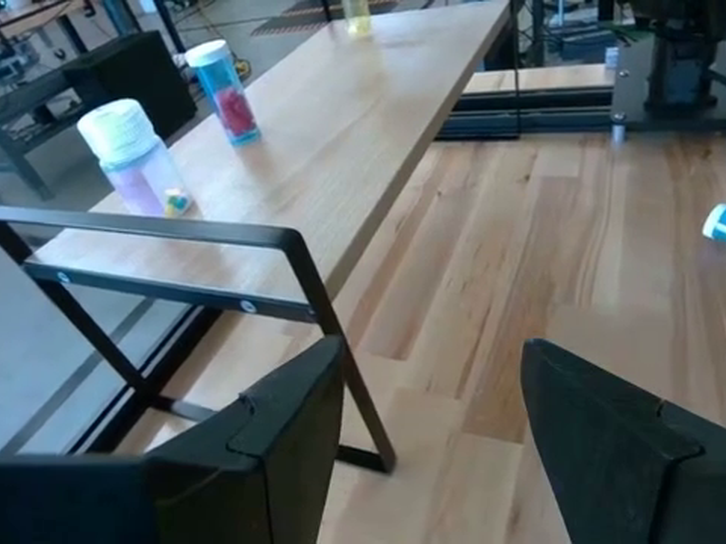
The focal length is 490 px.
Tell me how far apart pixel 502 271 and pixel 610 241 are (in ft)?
0.299

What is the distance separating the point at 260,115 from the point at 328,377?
0.322m

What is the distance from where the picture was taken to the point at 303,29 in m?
4.239

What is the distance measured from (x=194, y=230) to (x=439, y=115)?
0.584 feet

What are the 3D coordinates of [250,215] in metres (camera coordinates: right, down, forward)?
(-0.059, -0.030, 0.264)

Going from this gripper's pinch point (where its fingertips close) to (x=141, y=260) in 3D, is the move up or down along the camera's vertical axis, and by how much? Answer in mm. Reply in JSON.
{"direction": "up", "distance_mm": 26}

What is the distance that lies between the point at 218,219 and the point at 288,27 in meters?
4.617

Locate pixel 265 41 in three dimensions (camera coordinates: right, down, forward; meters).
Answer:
(-0.810, -1.934, 4.175)

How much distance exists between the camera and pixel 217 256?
0.242 m

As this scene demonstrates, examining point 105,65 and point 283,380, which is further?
point 105,65

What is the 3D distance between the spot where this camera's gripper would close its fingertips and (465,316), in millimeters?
265

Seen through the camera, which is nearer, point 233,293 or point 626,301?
point 233,293

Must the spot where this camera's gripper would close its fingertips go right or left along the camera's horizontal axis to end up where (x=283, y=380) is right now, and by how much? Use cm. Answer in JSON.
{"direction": "left", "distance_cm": 3.1}

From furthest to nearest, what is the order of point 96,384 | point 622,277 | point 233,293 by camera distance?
point 96,384 > point 622,277 > point 233,293

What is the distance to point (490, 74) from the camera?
0.677 m

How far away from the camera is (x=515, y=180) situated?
0.482 meters

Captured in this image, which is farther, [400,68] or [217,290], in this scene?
[400,68]

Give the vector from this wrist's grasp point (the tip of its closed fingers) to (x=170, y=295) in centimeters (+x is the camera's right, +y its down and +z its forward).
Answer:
(-10.9, -0.9, 13.1)

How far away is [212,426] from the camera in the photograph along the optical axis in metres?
0.066

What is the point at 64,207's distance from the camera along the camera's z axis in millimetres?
2837

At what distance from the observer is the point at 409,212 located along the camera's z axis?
0.488 meters

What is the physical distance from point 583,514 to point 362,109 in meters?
0.298

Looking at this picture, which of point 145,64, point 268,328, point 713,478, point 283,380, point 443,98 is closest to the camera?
point 713,478

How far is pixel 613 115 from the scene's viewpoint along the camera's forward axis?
47.9cm

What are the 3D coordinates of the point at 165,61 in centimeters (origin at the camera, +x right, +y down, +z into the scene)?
(-126.0, -135.5, 323.5)

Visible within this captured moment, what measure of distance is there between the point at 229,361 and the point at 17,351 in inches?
78.60

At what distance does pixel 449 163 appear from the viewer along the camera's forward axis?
1.761 ft
